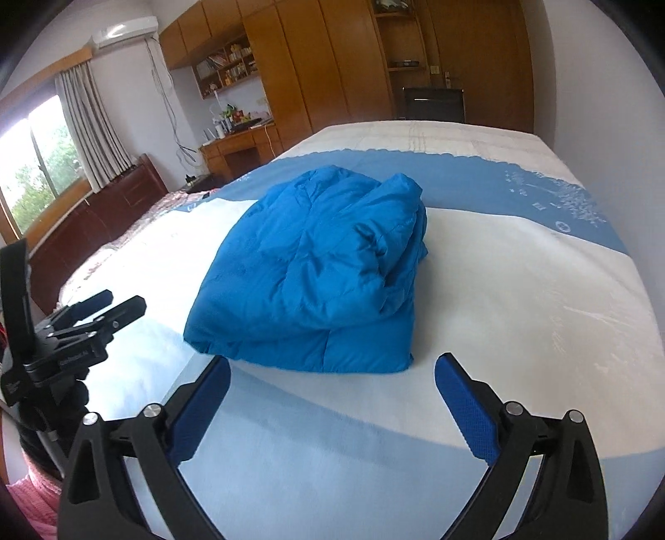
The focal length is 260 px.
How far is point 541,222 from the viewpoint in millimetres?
307

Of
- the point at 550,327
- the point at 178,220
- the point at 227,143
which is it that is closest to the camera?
the point at 550,327

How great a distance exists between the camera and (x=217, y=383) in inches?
3.75

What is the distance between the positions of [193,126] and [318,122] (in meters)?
1.689

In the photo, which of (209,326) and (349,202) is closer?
(209,326)

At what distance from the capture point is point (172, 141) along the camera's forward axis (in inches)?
84.22

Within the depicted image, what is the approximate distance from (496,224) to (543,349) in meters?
0.214

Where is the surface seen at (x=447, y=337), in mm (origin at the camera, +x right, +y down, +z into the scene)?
(110, 51, 224)

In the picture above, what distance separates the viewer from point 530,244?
280 mm

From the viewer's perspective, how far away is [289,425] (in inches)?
7.74

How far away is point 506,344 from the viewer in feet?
0.657

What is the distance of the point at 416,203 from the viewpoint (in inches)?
9.26

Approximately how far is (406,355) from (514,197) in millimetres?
390

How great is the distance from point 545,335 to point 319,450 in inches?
9.57

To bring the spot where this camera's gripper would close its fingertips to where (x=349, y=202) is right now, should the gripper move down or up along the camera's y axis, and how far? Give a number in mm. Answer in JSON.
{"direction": "up", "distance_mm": 122}

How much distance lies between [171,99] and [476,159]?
126.51 inches

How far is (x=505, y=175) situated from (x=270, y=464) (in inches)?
25.37

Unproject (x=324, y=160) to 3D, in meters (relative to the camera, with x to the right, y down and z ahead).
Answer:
(-0.025, -0.342, 0.650)

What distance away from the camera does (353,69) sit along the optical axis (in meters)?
1.461

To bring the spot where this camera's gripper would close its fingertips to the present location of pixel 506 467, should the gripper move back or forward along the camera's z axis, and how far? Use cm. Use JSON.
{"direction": "back", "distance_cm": 8.8}

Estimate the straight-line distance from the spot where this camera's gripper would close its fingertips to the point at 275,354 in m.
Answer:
0.098

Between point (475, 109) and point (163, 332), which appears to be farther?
point (475, 109)

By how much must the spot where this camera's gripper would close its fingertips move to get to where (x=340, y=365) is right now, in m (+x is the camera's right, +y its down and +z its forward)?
(0.004, 0.030, 0.073)

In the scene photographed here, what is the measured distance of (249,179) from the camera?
69.2 centimetres

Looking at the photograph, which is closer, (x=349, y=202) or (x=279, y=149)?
(x=349, y=202)

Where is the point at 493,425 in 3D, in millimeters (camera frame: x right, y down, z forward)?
(51, 45, 60)

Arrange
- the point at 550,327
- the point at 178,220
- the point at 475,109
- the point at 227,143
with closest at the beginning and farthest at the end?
the point at 550,327, the point at 178,220, the point at 475,109, the point at 227,143
